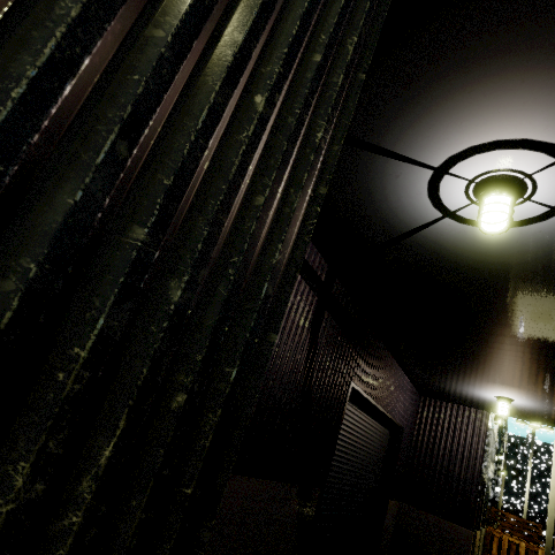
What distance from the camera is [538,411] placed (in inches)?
388

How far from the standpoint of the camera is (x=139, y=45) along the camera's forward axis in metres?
0.82

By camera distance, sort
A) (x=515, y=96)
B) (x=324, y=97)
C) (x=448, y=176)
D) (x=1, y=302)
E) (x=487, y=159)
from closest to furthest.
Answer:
(x=1, y=302), (x=324, y=97), (x=515, y=96), (x=487, y=159), (x=448, y=176)

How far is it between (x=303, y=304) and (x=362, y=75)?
3.99m

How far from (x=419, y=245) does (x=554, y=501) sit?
14.0 meters

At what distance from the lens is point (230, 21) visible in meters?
1.05

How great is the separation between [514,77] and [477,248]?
221cm

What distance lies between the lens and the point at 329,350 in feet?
21.2

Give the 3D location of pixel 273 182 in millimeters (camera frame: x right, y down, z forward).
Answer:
(-19, -315, 1266)

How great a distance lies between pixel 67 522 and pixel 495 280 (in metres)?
5.48

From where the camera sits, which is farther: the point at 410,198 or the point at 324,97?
the point at 410,198

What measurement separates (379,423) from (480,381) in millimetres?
2760

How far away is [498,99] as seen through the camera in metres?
2.95

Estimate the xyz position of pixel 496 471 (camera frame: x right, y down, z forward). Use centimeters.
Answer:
(1227, 1101, 2105)

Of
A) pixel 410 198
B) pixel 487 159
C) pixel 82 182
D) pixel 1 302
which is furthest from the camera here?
pixel 410 198

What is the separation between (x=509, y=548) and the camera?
50.3 ft

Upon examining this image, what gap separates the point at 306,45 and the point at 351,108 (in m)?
0.43

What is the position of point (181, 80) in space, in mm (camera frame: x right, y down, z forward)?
(-238, -478, 917)

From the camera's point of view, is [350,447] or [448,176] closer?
[448,176]

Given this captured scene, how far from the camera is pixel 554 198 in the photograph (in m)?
3.61

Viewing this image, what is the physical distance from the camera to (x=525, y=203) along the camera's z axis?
375 centimetres

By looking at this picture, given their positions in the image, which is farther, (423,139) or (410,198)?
(410,198)

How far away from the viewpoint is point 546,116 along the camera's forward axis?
2.96 metres
